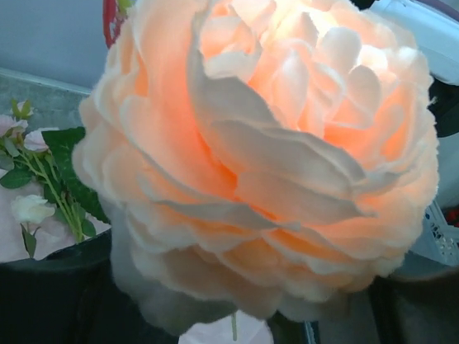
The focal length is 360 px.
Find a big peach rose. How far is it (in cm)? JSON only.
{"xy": [256, 153], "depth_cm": 6.4}
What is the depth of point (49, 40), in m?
0.630
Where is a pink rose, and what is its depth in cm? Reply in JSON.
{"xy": [35, 145], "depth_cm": 50.8}
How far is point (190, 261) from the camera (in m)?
0.068
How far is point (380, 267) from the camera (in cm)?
6.4
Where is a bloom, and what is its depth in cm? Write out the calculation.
Location: (30, 208)
Edges: (33, 195), (33, 223)
Apparent size = 223 − 195 = 28 px
Physical size ≈ 3.7 cm
Depth = focal length × physical size ÷ apparent size = 360 × 3.7 ÷ 28 = 47.6 cm
